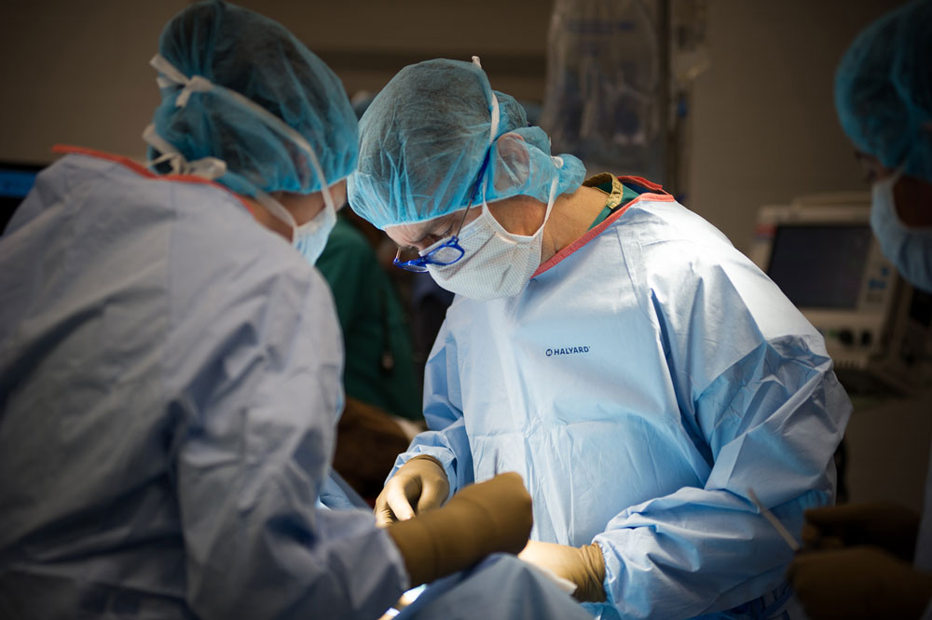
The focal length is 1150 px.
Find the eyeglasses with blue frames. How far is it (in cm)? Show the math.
Location: (445, 247)
Endpoints: (418, 273), (487, 154)
Span in pixels = √((487 - 418)² + (273 - 154)²) = 138 px
True span ≈ 16.4 cm
Depth = focal length × true span / span in pixels = 1150 × 16.4 / 138 = 136.7 cm
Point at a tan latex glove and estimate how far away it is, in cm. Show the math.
Location: (465, 528)
Endpoints: (404, 558), (528, 498)
Span in pixels = √((528 - 404)² + (558 - 498)²) = 138 px
True span ≈ 12.9 cm
Depth = focal length × true span / span in pixels = 1150 × 12.9 / 138 = 107.5 cm
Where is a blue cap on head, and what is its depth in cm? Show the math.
Location: (449, 146)
Endpoints: (360, 150), (578, 159)
Span in pixels = √((578 - 360)² + (159 - 150)²) = 218 px
True span ≈ 24.7 cm
Depth = focal length × true span / span in pixels = 1150 × 24.7 / 218 = 130.3 cm
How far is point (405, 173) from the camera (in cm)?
128.2
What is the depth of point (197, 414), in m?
0.939
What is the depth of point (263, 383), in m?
0.952
